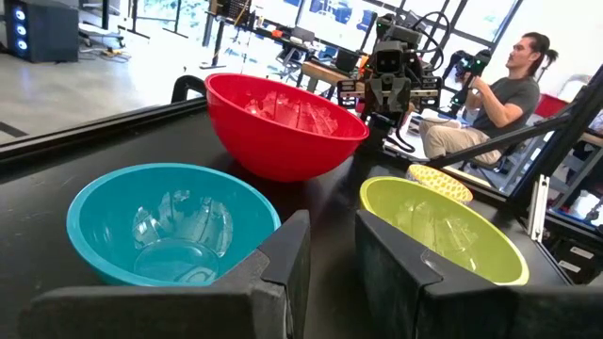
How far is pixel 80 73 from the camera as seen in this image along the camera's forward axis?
276.1 cm

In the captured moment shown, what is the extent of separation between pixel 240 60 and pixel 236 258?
3980mm

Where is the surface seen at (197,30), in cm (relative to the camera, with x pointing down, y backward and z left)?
(-199.2, -425.6, 149.8)

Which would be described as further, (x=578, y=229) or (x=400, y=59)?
(x=578, y=229)

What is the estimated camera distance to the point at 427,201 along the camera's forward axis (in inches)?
16.24

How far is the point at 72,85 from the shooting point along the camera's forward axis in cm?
246.9

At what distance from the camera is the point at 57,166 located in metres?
0.335

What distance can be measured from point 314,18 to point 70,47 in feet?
8.741

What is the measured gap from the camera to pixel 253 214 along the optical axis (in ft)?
0.945

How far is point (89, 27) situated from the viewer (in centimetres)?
358.7

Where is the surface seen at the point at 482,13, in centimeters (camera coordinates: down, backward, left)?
(-197.0, -374.3, -221.6)

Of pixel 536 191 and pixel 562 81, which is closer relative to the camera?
pixel 536 191

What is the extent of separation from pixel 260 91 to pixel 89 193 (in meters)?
0.364

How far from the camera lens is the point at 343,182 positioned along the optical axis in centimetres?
56.0

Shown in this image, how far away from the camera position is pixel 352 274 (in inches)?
13.77

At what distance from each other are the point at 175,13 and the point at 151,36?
0.483 metres
